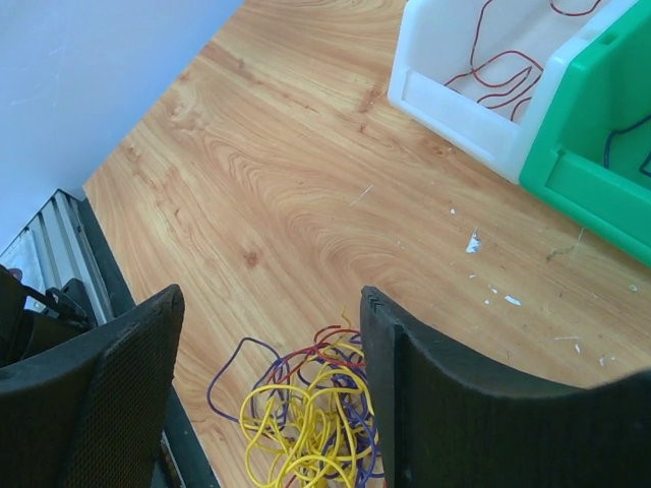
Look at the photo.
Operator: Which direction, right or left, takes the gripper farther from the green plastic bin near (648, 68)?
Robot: left
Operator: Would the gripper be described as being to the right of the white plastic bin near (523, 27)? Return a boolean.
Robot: False
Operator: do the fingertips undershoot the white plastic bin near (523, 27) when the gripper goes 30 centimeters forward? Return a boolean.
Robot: False
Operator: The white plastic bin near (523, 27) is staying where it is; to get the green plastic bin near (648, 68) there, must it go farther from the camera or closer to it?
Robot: farther
